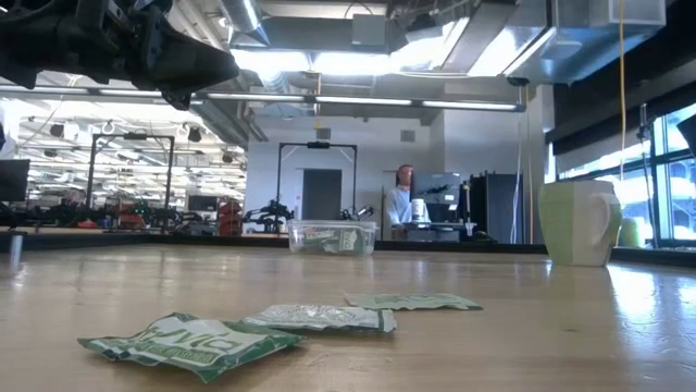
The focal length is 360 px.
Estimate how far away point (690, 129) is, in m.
0.231
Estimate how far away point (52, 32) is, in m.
0.325
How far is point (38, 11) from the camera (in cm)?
33.1
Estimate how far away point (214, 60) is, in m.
0.345
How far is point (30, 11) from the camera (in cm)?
32.9
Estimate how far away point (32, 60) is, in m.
0.338
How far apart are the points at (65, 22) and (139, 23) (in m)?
0.078
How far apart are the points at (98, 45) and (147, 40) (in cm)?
4.6
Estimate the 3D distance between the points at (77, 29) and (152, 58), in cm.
6.2
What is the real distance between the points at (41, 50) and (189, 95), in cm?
14.4
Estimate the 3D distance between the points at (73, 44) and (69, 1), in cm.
6.1
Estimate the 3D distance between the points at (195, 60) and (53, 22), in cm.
12.9
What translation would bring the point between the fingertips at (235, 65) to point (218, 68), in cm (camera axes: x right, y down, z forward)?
-1.3, 0.7, -1.3
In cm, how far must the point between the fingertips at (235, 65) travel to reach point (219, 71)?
2.1
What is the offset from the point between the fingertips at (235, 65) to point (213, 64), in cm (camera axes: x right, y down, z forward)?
-1.5, 0.6, -1.9
